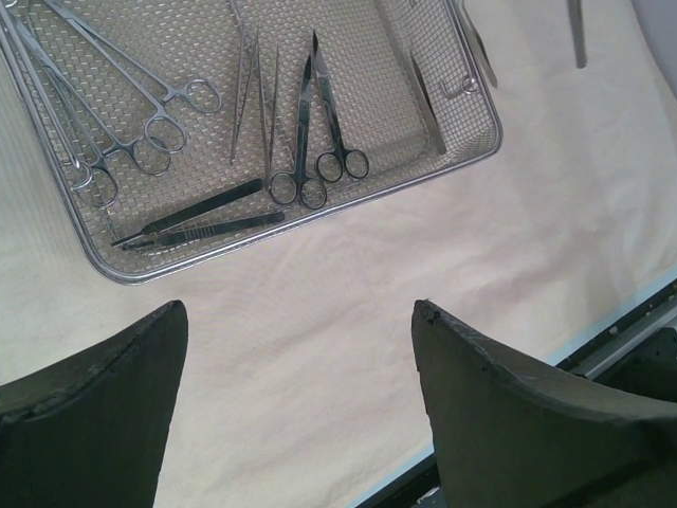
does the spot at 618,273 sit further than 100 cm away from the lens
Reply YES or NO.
NO
